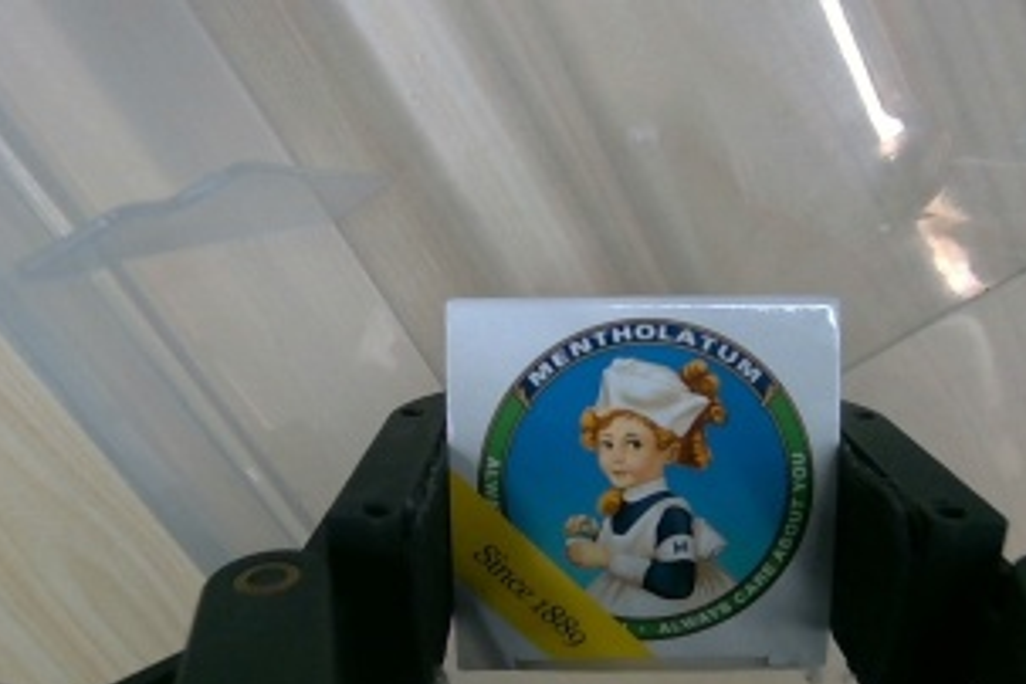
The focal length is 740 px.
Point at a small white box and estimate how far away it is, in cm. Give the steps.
Location: (645, 408)
Edge pixels: (455, 484), (831, 484)
Size in pixels = 831 - 455 = 376 px
Physical size ≈ 4.4 cm
Distance = focal length * physical size / size in pixels = 740 * 4.4 / 376 = 8.7 cm
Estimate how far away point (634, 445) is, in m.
0.083
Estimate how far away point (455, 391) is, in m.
0.085
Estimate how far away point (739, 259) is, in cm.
17.4
